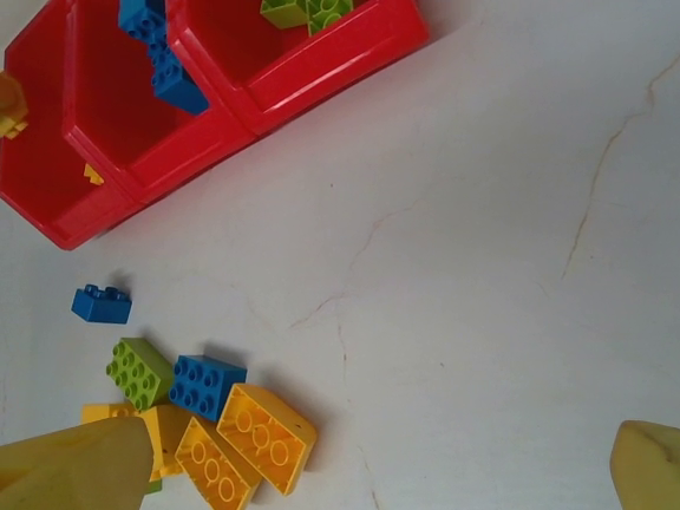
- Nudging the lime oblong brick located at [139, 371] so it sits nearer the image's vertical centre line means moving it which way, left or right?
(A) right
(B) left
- (A)
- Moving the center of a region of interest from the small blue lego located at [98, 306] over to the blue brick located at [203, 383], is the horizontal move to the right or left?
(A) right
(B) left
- (A)
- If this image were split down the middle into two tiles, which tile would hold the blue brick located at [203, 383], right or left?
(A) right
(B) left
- (B)
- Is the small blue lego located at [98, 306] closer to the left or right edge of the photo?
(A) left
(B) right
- (A)
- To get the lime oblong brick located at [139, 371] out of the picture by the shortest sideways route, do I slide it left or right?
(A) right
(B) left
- (B)
